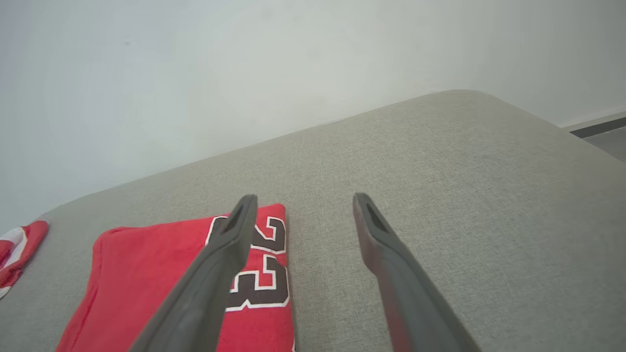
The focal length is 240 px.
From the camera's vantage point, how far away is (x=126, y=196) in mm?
437

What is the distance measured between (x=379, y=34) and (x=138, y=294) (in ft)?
2.01

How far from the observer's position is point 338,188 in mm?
295

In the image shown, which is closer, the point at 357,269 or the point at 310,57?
the point at 357,269

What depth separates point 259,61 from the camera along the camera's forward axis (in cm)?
53.8

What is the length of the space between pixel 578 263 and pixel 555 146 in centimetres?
16.3

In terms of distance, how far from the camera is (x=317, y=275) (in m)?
0.22

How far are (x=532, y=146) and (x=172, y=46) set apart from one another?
2.174 ft

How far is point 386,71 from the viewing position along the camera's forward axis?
1.848 feet

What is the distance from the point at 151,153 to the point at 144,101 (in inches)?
5.70

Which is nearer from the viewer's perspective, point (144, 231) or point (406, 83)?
point (144, 231)

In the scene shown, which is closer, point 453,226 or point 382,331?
point 382,331

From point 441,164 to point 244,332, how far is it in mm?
271

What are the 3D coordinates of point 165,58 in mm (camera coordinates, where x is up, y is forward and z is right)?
(299, 520, -327)

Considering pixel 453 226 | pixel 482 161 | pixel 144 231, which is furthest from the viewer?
pixel 482 161

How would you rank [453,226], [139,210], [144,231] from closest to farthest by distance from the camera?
1. [453,226]
2. [144,231]
3. [139,210]

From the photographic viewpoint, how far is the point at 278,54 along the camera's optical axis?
1.741 feet

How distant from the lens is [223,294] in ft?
0.24

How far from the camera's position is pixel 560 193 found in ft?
0.72

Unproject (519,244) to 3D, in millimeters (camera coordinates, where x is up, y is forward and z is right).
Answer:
(-42, 196, 172)

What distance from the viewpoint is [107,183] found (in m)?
0.70

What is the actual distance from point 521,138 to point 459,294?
23.6 cm

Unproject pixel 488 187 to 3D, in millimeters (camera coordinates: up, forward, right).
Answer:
(7, 245, 180)
